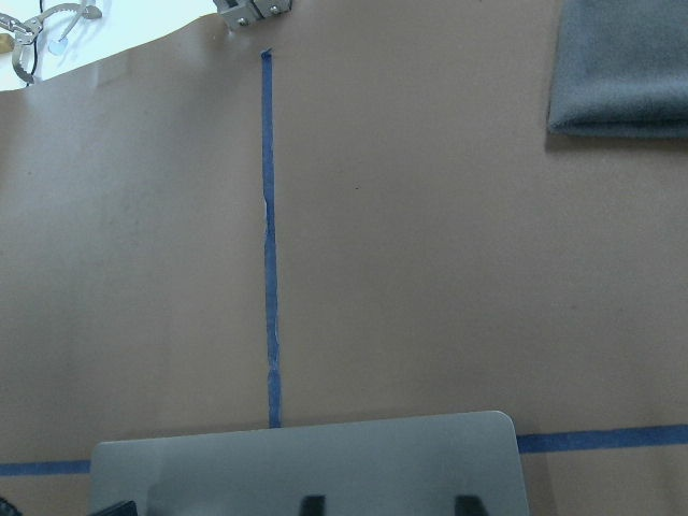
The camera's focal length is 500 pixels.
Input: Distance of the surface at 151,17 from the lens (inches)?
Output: 26.3
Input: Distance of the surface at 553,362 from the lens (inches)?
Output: 11.6
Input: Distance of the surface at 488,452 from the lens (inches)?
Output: 11.3
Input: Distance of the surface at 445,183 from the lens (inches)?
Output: 13.9
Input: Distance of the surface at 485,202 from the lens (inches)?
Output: 13.4
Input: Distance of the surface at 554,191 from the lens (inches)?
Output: 12.8
